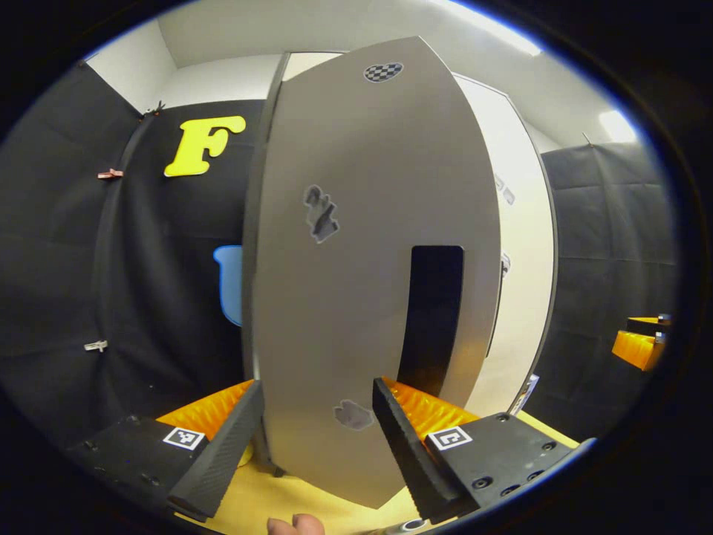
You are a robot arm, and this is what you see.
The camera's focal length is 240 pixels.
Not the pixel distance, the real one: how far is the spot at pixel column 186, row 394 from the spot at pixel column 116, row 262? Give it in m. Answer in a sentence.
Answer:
The straight-line distance between the spot at pixel column 186, row 394 and the spot at pixel column 116, row 262 is 0.658 metres.
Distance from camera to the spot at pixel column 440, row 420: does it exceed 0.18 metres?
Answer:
No
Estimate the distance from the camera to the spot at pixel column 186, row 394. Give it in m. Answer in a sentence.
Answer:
The camera is separated from the spot at pixel column 186, row 394 by 0.637 metres.
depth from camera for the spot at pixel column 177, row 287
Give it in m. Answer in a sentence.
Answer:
Looking through the camera, the spot at pixel column 177, row 287 is about 0.663 metres away.
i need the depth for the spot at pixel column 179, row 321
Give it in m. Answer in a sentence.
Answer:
The camera sees the spot at pixel column 179, row 321 at a depth of 0.659 metres.
